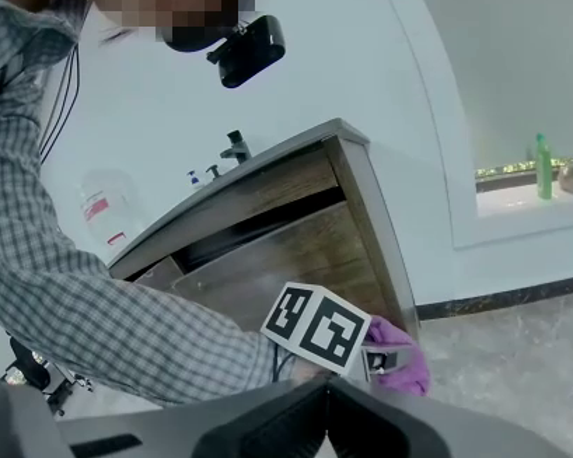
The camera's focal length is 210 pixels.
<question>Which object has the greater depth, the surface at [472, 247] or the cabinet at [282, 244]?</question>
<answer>That would be the surface at [472, 247].</answer>
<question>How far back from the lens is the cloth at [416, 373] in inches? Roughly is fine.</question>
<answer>8 inches from the camera.</answer>
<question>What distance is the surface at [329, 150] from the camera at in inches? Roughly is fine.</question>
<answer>Around 9 inches.</answer>
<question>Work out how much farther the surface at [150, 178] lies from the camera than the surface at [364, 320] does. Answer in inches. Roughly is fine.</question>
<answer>The surface at [150, 178] is farther by 35 inches.</answer>
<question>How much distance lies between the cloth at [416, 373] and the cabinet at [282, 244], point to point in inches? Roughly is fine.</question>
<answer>Roughly 10 inches in a straight line.</answer>
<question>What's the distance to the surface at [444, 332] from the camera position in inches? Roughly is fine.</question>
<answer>That's 26 inches.</answer>
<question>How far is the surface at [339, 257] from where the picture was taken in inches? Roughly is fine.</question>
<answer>It's 11 inches away.</answer>
